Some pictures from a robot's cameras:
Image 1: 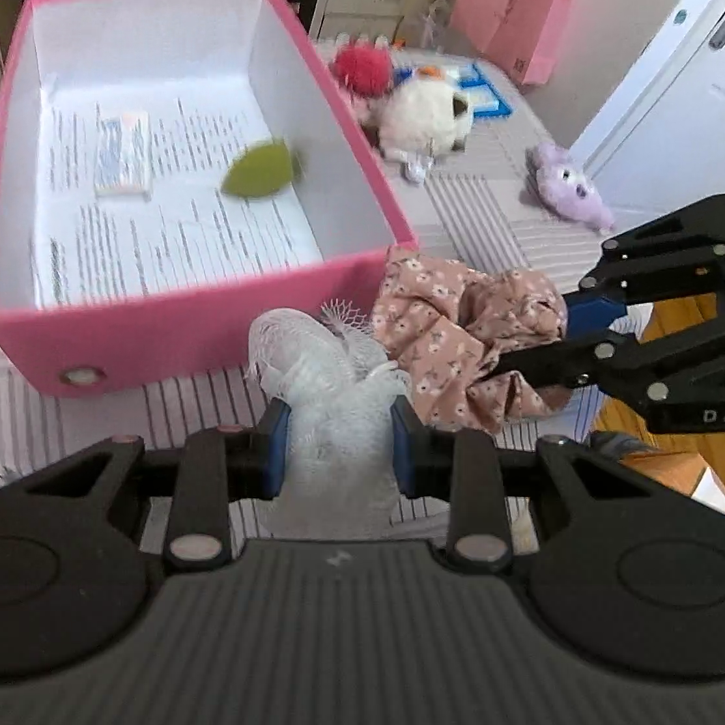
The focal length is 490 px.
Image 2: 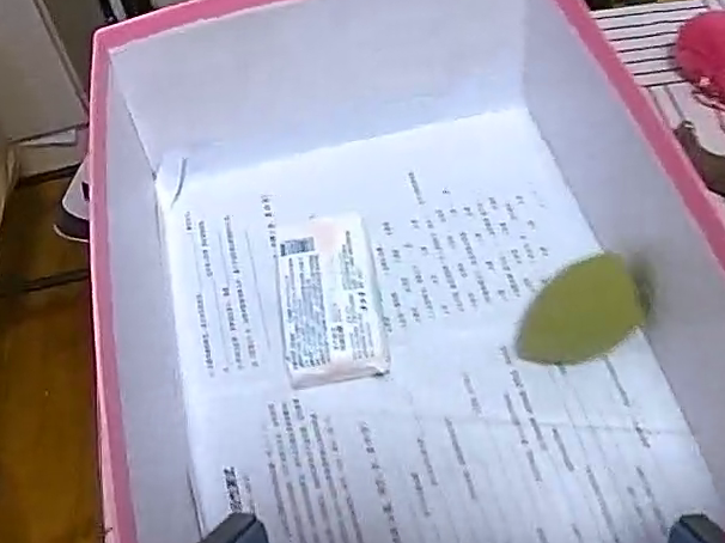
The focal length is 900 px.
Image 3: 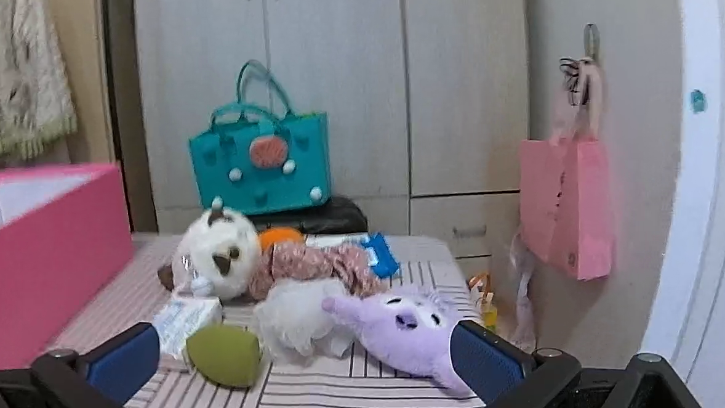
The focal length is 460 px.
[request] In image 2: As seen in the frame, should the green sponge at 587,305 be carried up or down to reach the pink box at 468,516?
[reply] down
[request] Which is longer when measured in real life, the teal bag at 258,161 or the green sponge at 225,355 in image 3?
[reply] teal bag
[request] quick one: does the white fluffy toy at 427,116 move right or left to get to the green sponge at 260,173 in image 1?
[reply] left
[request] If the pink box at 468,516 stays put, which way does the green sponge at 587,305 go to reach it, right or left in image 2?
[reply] left
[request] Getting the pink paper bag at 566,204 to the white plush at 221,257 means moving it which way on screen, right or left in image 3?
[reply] left
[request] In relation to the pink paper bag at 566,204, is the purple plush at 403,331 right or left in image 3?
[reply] left
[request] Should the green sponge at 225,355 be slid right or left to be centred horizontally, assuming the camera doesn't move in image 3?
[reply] right
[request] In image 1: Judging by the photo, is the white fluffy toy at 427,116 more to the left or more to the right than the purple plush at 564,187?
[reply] left
